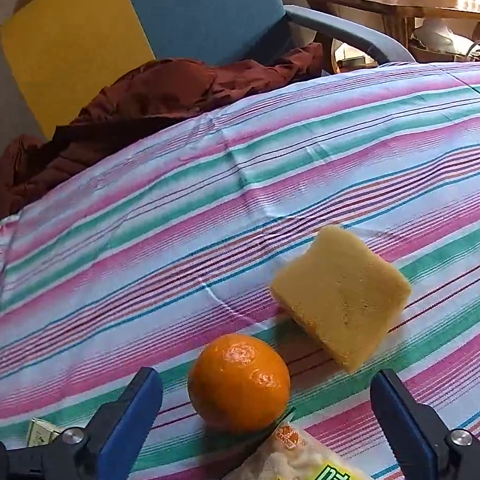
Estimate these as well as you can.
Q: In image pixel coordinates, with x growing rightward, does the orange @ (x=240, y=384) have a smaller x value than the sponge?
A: Yes.
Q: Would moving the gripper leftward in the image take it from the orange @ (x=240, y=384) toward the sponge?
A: No.
